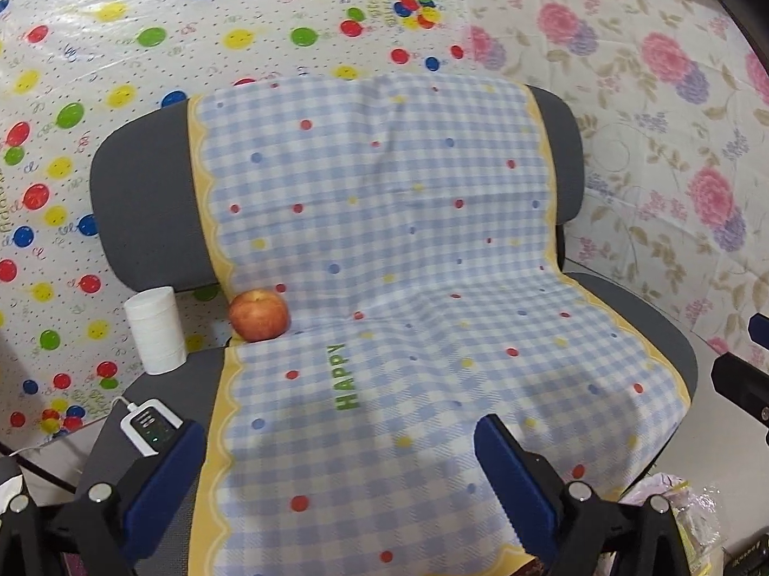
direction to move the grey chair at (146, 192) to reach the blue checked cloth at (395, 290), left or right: right
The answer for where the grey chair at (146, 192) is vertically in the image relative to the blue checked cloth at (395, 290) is up.
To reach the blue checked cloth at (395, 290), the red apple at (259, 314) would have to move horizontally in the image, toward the right.
